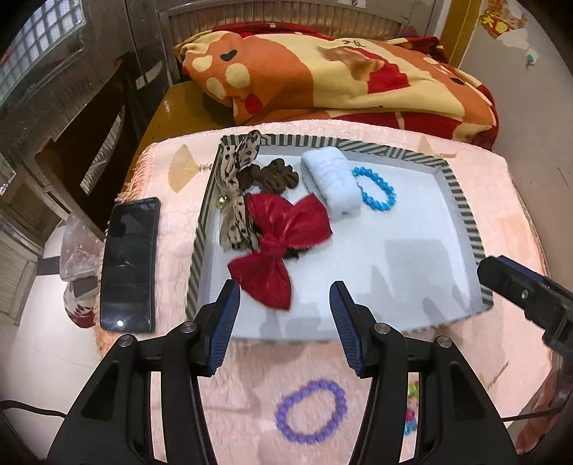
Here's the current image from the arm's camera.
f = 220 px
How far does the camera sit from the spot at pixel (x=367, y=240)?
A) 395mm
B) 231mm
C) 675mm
B
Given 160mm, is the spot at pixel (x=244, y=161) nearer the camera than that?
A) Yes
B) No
B
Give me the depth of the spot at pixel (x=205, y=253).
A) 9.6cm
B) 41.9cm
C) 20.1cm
C
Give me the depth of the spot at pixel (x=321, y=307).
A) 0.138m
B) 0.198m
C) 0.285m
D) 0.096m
B
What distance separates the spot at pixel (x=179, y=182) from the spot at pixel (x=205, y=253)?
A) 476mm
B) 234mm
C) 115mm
C
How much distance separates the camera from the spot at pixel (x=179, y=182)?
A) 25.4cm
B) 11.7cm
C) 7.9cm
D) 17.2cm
A
